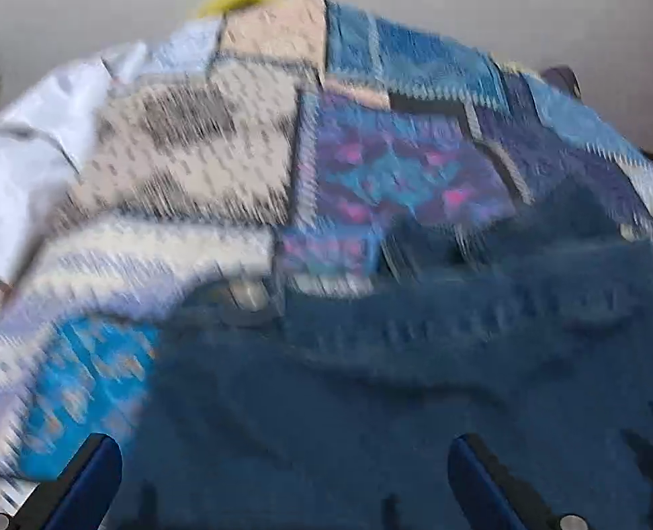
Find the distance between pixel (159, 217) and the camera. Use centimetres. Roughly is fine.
31 cm.

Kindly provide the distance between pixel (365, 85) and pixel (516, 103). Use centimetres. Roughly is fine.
22 cm.

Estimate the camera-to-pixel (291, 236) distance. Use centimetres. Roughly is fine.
30 cm.

